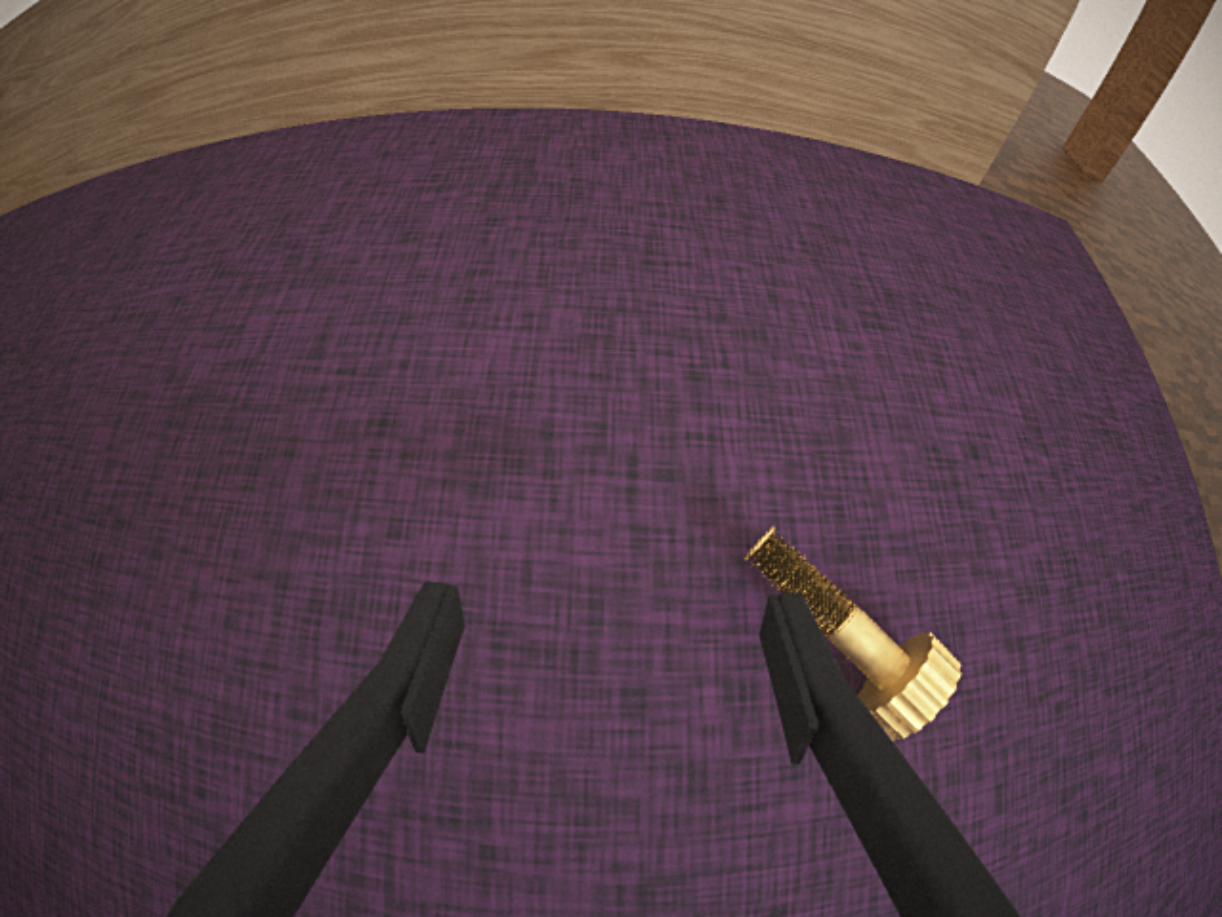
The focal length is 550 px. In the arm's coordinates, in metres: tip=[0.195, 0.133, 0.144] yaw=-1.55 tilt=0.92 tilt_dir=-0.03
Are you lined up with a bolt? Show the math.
Bolt: pixel (892, 671)
Spot straight below the gripper: (597, 649)
Gap right in the picture ≈ 0.099 m
Gap up in the picture ≈ -0.012 m
Picture right, in the arm's axes = (cos(yaw), sin(yaw)) = (cos(-1.55), sin(-1.55)) = (0.021, -1.000)
Picture up, in the arm's axes = (-sin(yaw), cos(yaw)) = (1.000, 0.021)
Move = gap right * picture right + gap up * picture up = 0.099 * (0.021, -1.000) + (-0.012) * (1.000, 0.021) = (-0.010, -0.099) m
Goal = tip + move = (0.195, 0.133) + (-0.010, -0.099) = (0.185, 0.034) m
Length of the move = sqrt((-0.010)^2 + (-0.099)^2) = 0.100 m
Lined up (within 0.02 m)? 0.100 >= 0.02, so no
